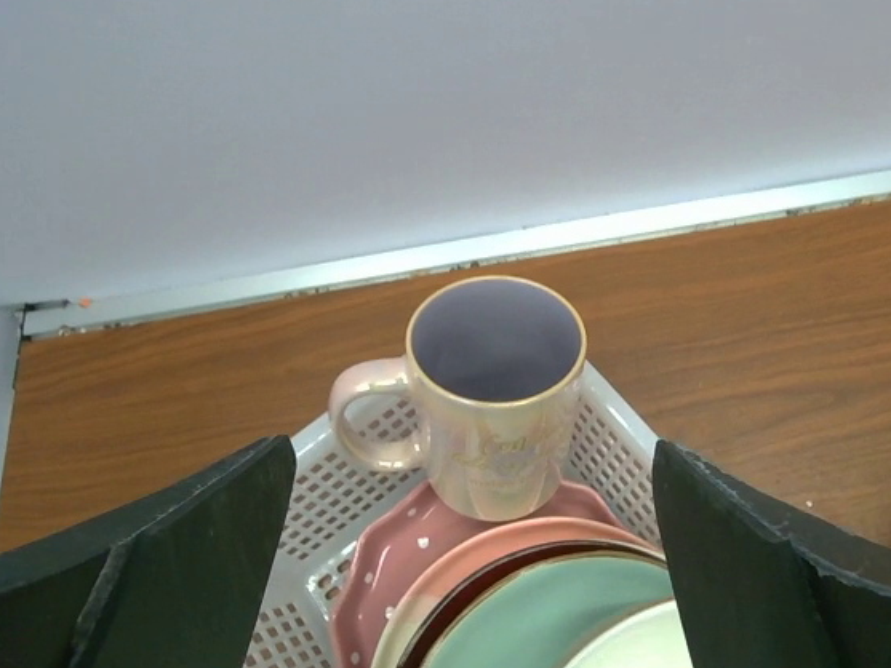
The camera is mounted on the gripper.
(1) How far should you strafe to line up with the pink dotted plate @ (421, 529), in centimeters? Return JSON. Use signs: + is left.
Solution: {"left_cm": 4.3}
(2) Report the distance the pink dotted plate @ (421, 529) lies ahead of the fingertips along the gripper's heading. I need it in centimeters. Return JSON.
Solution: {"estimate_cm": 9.5}
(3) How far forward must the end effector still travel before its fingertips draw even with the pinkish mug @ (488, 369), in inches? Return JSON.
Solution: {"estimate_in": 5.8}
